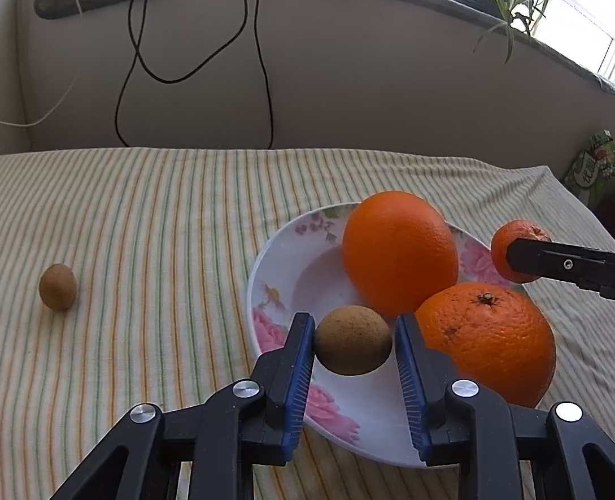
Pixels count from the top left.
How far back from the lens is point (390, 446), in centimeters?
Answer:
12.6 centimeters
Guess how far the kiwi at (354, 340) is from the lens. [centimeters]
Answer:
10.6 centimeters
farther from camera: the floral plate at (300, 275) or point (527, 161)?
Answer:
point (527, 161)
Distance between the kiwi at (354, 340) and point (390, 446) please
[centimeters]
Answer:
6.0 centimeters
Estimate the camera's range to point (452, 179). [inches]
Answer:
13.8 inches
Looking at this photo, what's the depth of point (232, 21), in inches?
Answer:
15.0 inches
